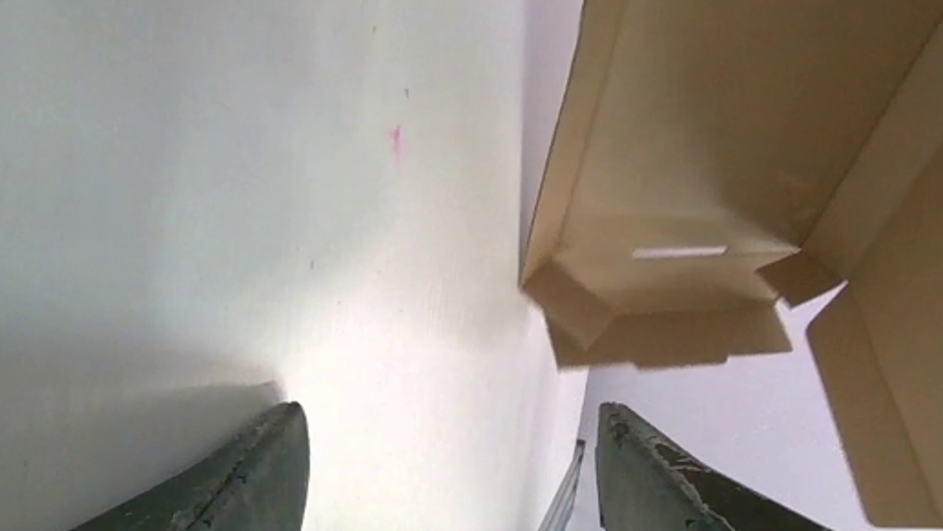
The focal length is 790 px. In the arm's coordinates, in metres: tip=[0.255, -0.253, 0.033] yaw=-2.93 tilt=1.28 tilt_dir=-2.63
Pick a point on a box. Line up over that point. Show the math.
Box: at (896, 99)
Where the gripper would land: (302, 394)
Gap right in the image: about 0.249 m
Gap up in the image: about -0.002 m
Image right, in the arm's axes = (cos(yaw), sin(yaw)) = (cos(-2.93), sin(-2.93)) = (-0.978, -0.210)
Image up, in the arm's axes = (-sin(yaw), cos(yaw)) = (0.210, -0.978)
Move = gap right * image right + gap up * image up = 0.249 * (-0.978, -0.210) + (-0.002) * (0.210, -0.978) = (-0.244, -0.050) m
Goal = tip + move = (0.255, -0.253) + (-0.244, -0.050) = (0.011, -0.303) m
Length of the move = sqrt((-0.244)^2 + (-0.050)^2) = 0.249 m
Lined up to begin with (within 0.02 m)? 0.249 >= 0.02, so no
